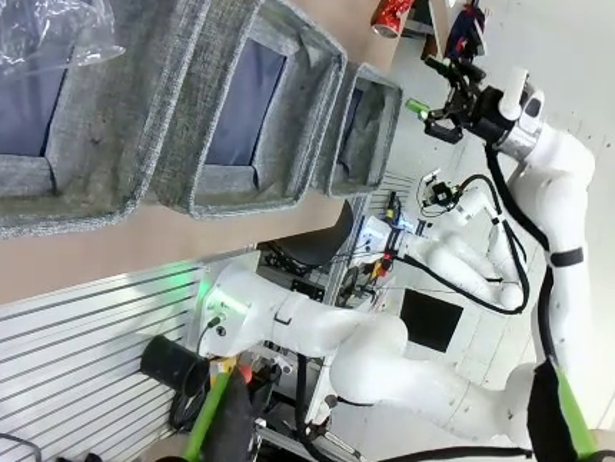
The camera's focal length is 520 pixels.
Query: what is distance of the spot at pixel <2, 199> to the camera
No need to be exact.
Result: Approx. 33 cm
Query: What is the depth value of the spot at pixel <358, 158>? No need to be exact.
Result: Approx. 103 cm
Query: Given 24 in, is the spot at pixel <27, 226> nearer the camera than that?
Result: Yes
